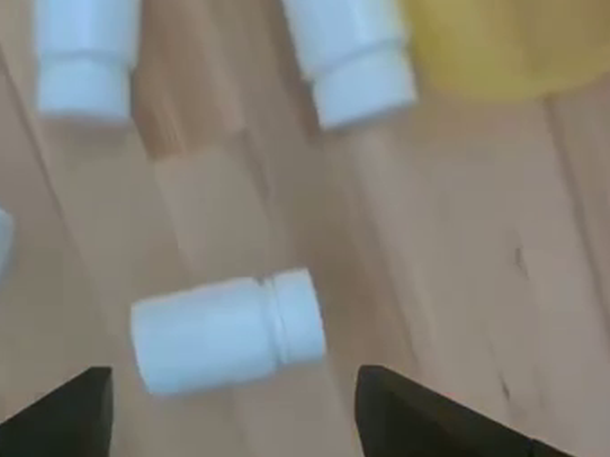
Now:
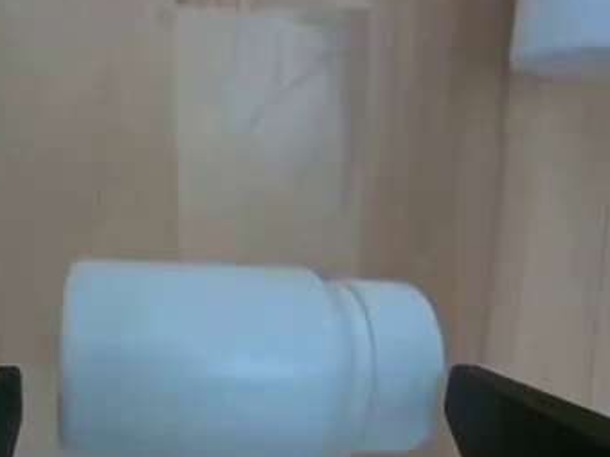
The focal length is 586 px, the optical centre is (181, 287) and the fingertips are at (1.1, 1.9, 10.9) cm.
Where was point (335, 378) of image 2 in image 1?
[265, 332]
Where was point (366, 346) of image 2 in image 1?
[277, 313]
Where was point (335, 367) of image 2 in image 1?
[263, 327]
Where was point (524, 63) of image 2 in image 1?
[329, 129]
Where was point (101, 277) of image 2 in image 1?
[147, 312]
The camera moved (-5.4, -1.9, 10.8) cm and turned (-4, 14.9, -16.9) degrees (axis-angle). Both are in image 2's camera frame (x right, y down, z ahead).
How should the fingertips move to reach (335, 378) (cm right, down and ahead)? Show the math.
Same point in image 1: (265, 332)
Lens distortion: small
With the camera's turn undone = (265, 332) rotated by (4, -14.9, 16.9) degrees = (103, 291)
Parallax in x = 103 - 335 = -232 px
Pixels from centre = 103 - 181 = -78 px
Depth = (focal length · move right - pixels from centre · move ahead) / parallax = (586 · (-5.4) - (-78) · 10.8) / (-232) = (-3164.4 - (-842.4)) / (-232) = -2322 / (-232) = 10.0 cm
Right of the camera = (x - centre x) · depth / focal length = (335 - 181) · 10.0 / 586 = 2.6 cm
Down from the camera = (y - centre y) · depth / focal length = (378 - 287) · 10.0 / 586 = 1.6 cm
From the fingertips = (right, down, depth) - fingertips = (2.6, 1.6, 10.0) - (1.1, 1.9, 10.9) = (1.5, -0.3, -0.9) cm
Would closing now pinch that exact spot? yes
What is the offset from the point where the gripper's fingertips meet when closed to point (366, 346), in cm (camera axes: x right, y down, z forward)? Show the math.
Same point in image 1: (277, 313)
Lens distortion: small
With the camera's turn undone = (277, 313) rotated by (4, -14.9, 16.9) degrees = (120, 277)
Parallax in x = 120 - 366 = -246 px
Pixels from centre = 120 - 181 = -61 px
Depth = (focal length · move right - pixels from centre · move ahead) / parallax = (586 · (-5.4) - (-61) · 10.8) / (-246) = (-3164.4 - (-658.8)) / (-246) = -2505.6 / (-246) = 10.2 cm
Right of the camera = (x - centre x) · depth / focal length = (366 - 181) · 10.2 / 586 = 3.2 cm
Down from the camera = (y - centre y) · depth / focal length = (346 - 287) · 10.2 / 586 = 1.0 cm
From the fingertips = (right, down, depth) - fingertips = (3.2, 1.0, 10.2) - (1.1, 1.9, 10.9) = (2.1, -0.9, -0.7) cm
Would closing now pinch that exact spot? maybe
